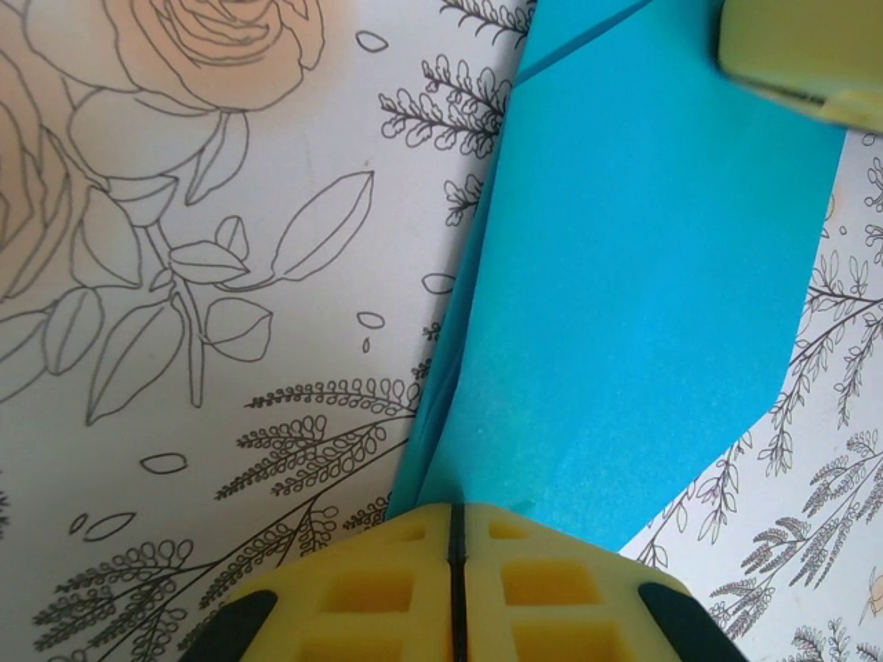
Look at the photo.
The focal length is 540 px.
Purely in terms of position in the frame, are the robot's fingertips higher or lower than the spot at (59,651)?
higher

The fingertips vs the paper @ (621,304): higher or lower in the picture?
lower

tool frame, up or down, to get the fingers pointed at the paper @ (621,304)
up

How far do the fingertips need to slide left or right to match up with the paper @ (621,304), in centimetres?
right: 3.1

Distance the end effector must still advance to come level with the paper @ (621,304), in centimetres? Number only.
2.5

